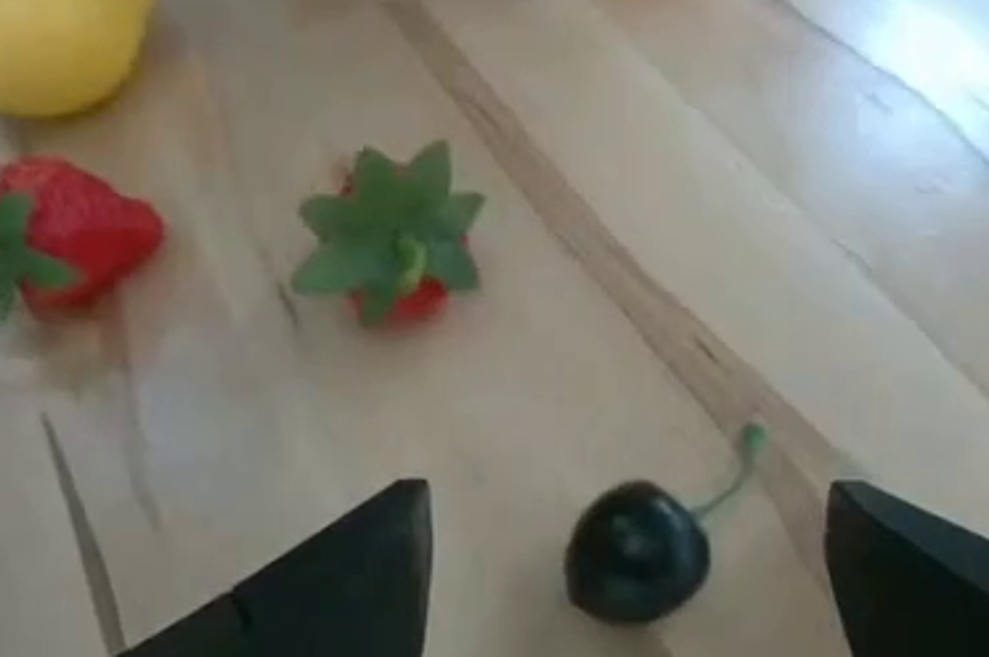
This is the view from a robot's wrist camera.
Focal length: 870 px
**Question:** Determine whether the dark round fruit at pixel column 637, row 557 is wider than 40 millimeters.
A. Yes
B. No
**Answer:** B

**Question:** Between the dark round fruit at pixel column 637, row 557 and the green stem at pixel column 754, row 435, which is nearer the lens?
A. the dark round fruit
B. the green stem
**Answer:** A

